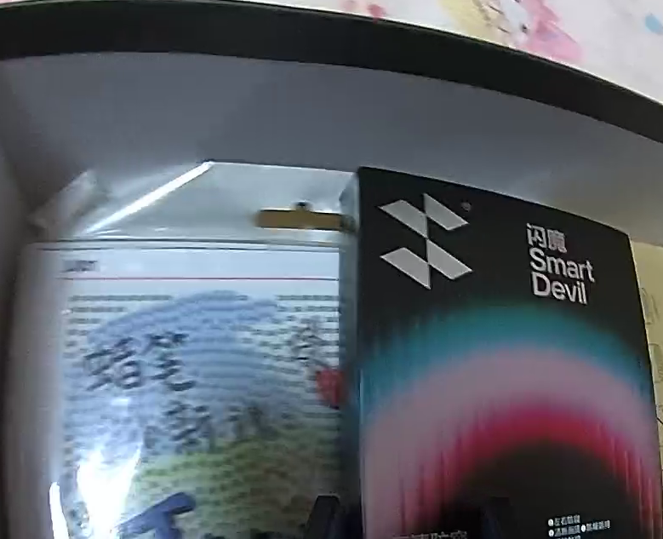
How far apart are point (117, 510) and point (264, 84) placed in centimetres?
11.0

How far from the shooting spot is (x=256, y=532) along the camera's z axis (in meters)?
0.118

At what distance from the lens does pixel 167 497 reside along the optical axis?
4.61 inches

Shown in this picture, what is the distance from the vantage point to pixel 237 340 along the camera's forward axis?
0.450 feet

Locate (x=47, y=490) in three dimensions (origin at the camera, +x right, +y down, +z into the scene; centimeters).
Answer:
(-7.4, 5.1, 11.0)

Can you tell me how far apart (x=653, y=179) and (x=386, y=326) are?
4.99 inches

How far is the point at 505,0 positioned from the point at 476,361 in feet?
0.795

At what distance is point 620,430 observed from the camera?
127 mm

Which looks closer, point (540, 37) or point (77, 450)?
point (77, 450)

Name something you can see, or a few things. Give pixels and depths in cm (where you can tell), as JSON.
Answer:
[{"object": "black Smart Devil screen-protector box", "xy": [500, 421], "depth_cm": 12.0}, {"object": "clear-wrapped crayon pack", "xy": [176, 421]}]

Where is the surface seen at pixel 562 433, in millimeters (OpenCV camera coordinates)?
(60, 42, 122)

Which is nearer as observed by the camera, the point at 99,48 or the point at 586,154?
the point at 99,48

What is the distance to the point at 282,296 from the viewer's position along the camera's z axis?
145mm

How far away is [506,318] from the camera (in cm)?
13.2

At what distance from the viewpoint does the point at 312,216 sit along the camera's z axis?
0.523 feet

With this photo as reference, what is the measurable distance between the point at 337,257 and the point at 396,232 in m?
0.024

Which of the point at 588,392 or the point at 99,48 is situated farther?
the point at 588,392

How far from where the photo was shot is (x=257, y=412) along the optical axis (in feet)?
0.429
